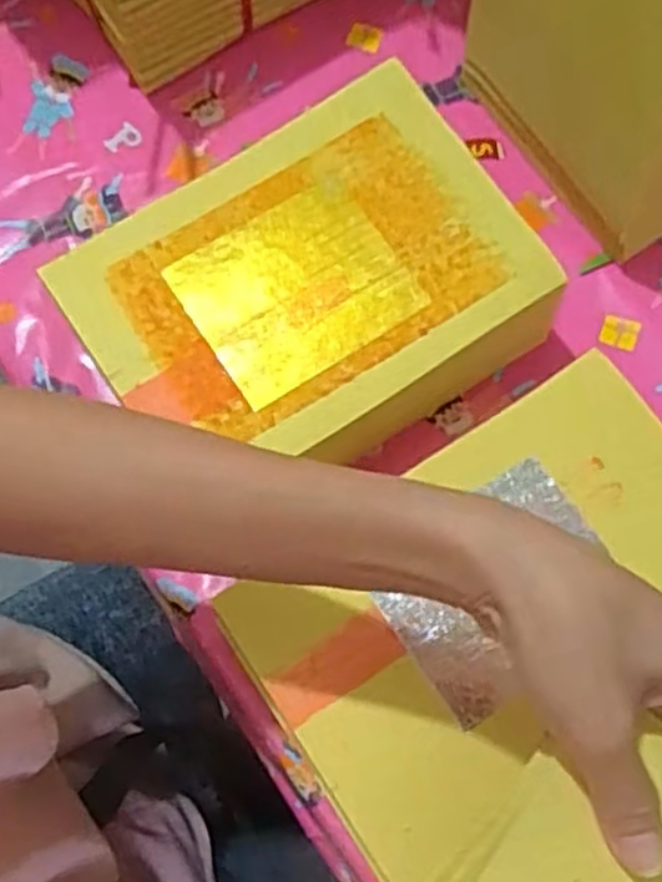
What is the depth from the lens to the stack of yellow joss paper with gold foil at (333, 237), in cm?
46.7
